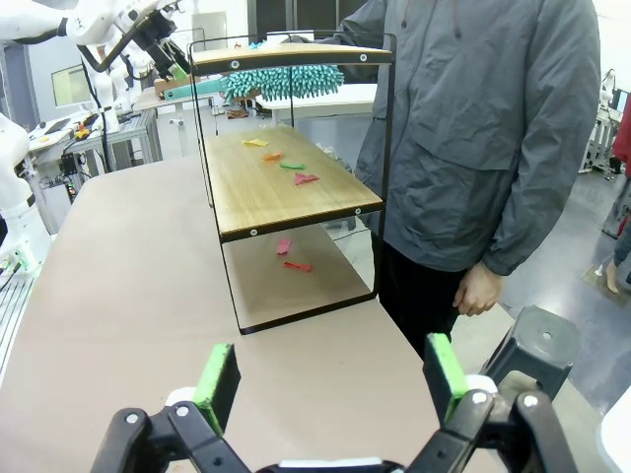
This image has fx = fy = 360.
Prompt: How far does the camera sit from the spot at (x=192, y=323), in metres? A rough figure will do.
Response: 0.48

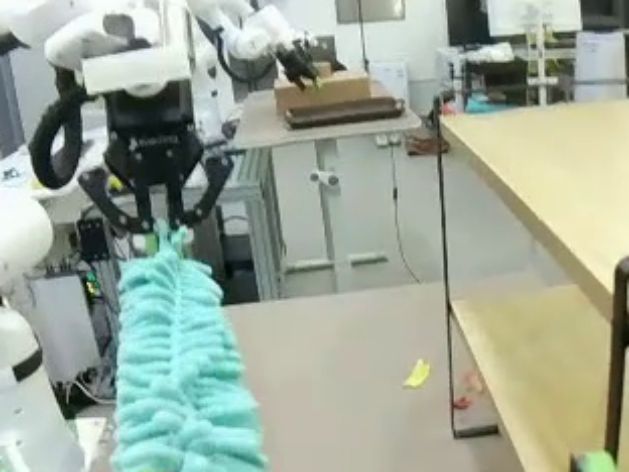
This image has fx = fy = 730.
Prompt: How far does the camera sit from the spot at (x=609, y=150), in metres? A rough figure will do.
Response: 0.45

